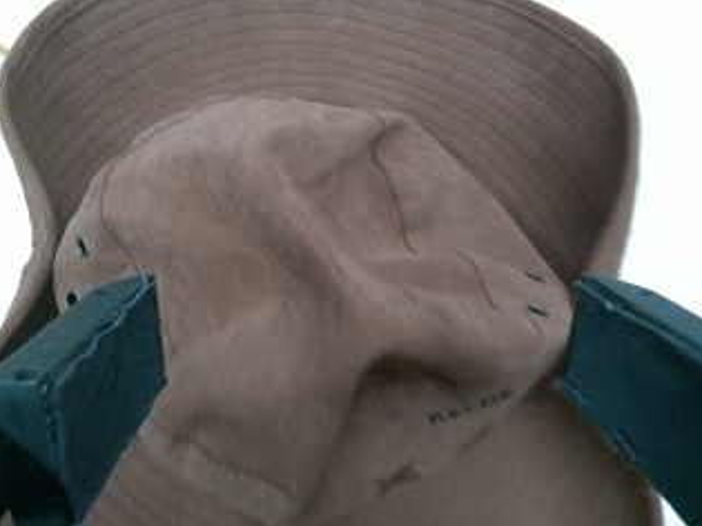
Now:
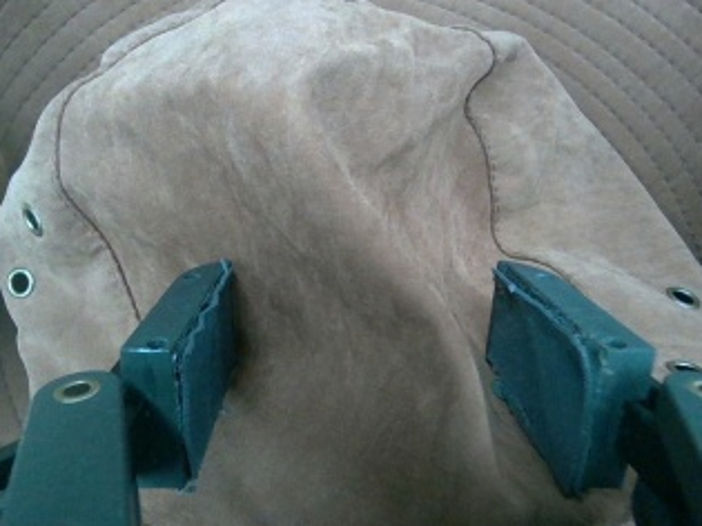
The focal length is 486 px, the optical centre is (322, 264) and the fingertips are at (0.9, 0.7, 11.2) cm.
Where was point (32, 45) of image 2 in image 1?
[67, 139]
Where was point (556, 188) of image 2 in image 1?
[445, 212]
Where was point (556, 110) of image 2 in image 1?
[437, 160]
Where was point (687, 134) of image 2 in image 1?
[537, 175]
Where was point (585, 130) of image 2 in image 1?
[460, 174]
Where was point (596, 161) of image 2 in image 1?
[472, 195]
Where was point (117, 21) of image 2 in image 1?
[128, 118]
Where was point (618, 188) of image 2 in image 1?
[489, 213]
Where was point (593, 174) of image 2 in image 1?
[471, 204]
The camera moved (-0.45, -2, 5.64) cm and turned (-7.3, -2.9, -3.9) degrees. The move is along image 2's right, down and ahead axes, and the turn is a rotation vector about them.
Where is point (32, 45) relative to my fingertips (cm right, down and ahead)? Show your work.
Match in image 1: (67, 139)
Lens distortion: small
Corrected for the turn = (67, 139) rotated by (7.3, 2.9, 3.9) degrees = (99, 58)
Shift in x = 99 − 32 = 67 px
Pixels from centre = 99 − 322 = -223 px
Depth = (focal length × move right − pixels from centre × move ahead) / shift = (486 × (-0.45) − (-223) × 5.64) / 67 = (-218.7 − (-1257.72)) / 67 = 1039.02 / 67 = 15.5 cm
Right of the camera ≈ -9.4 cm
Down from the camera ≈ -7.1 cm
From the fingertips = (right, down, depth) − fingertips = (-9.4, -7.1, 15.5) − (0.9, 0.7, 11.2) = (-10.3, -7.8, 4.3) cm
Between the fingers? no
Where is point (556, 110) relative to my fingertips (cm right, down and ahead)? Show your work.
Match in image 1: (437, 160)
Lens distortion: small
Corrected for the turn = (437, 160) rotated by (7.3, 2.9, 3.9) degrees = (477, 101)
Shift in x = 477 − 556 = -79 px
Pixels from centre = 477 − 322 = 155 px
Depth = (focal length × move right − pixels from centre × move ahead) / shift = (486 × (-0.45) − 155 × 5.64) / (-79) = (-218.7 − 874.2) / (-79) = -1092.9 / (-79) = 13.8 cm
Right of the camera = (x − centre x) × depth / focal length = (556 − 322) × 13.8 / 486 = 6.6 cm
Down from the camera = (y − centre y) × depth / focal length = (110 − 264) × 13.8 / 486 = -4.4 cm
From the fingertips = (right, down, depth) − fingertips = (6.6, -4.4, 13.8) − (0.9, 0.7, 11.2) = (5.7, -5.1, 2.6) cm
Between the fingers? no
